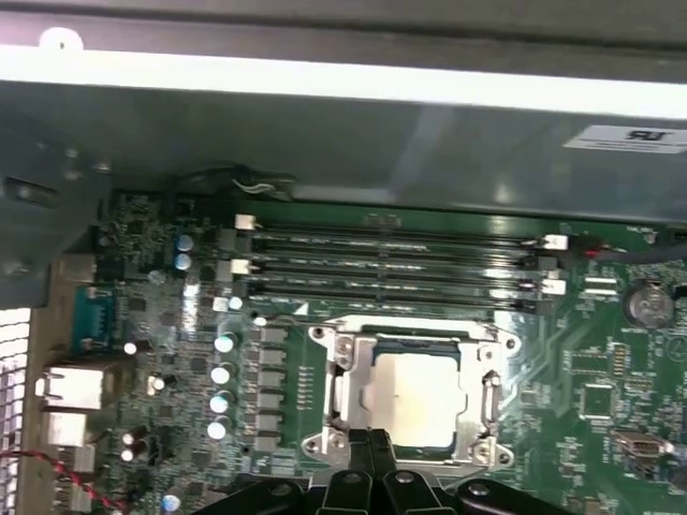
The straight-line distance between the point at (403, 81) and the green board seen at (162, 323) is 185 millimetres.
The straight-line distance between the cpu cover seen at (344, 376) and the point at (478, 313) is 72 millimetres.
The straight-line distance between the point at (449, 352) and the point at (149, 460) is 147 millimetres.
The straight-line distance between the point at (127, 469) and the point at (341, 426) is 106 millimetres.
